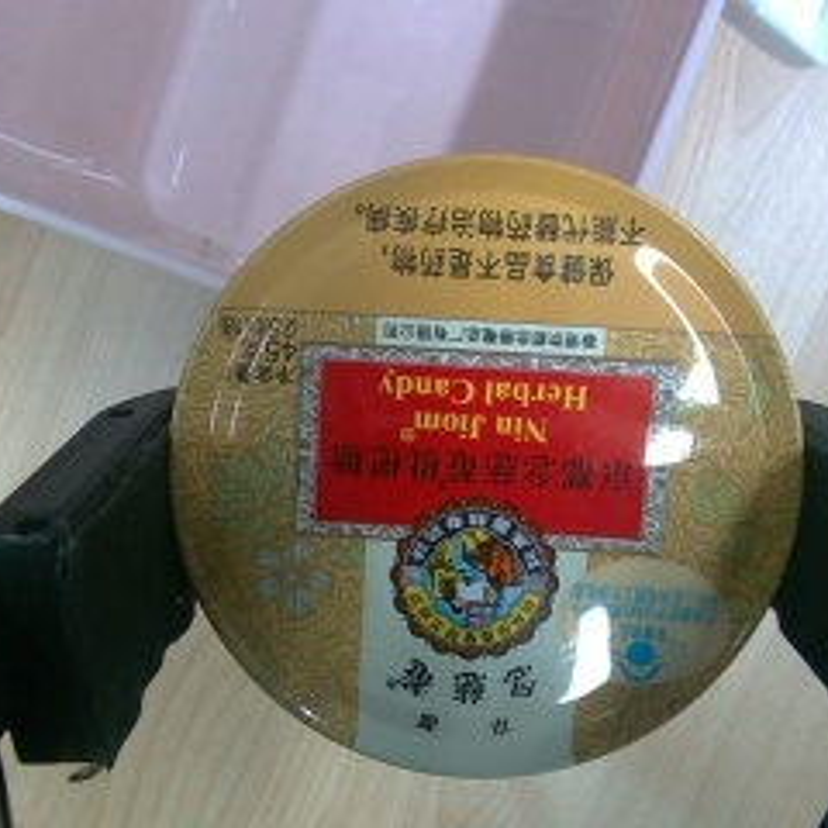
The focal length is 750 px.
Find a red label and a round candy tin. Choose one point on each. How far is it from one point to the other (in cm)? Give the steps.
Red label: pixel (439, 432), depth ~ 8.1 cm
Round candy tin: pixel (488, 429), depth ~ 8.1 cm
Offset in the image plane ~ 0.5 cm
Depth offset = 8.1 - 8.1 = 0.0 cm
Distance = sqrt(offset in the image plane**2 + depth offset**2) = sqrt(0.5**2 + 0.0**2) = 0.5 cm
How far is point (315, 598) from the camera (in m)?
0.084
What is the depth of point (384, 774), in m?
0.286
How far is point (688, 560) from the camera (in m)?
0.082
